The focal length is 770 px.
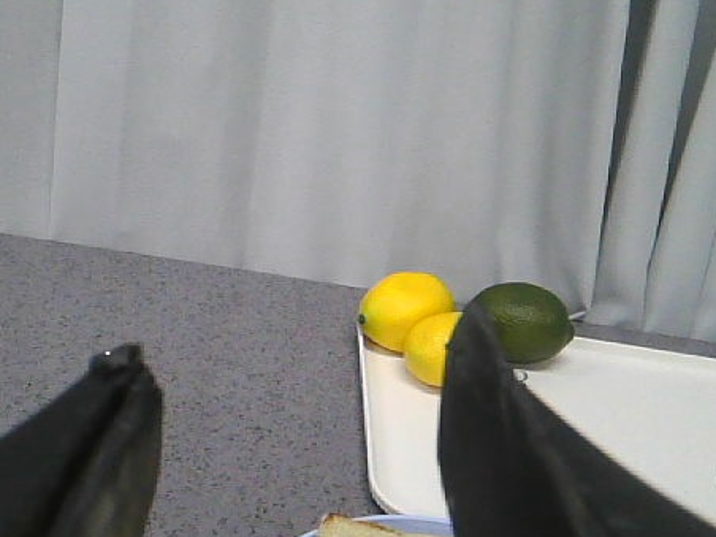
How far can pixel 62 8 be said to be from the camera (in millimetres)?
649

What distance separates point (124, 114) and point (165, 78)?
0.168 feet

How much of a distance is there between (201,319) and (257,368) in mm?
85

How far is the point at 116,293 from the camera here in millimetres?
668

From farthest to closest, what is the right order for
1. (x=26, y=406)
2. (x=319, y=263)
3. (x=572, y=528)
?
(x=319, y=263), (x=26, y=406), (x=572, y=528)

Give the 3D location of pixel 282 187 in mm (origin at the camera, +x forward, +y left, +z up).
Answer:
(732, 72, 77)

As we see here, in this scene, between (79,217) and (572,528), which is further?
(79,217)

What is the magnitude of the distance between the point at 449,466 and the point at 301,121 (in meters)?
0.611

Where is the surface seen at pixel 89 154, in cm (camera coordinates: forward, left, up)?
(70.2, 24.8, 10.5)

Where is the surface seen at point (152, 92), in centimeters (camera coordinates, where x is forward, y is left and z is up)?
(68.3, 18.4, 15.8)

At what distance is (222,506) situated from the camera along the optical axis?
459 millimetres

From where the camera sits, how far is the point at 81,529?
0.084 meters

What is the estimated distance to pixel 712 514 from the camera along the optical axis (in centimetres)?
54.3

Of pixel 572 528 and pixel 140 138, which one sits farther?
pixel 140 138

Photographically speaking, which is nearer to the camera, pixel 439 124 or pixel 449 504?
pixel 449 504

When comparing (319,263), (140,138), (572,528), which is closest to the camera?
(572,528)

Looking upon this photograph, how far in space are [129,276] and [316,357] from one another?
19.8 centimetres

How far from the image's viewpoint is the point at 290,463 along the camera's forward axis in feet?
1.662

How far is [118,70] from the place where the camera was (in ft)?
2.206

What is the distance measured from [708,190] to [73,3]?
597 millimetres

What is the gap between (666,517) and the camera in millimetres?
79

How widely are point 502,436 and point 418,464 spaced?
1.450 feet

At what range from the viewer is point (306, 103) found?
0.699 metres
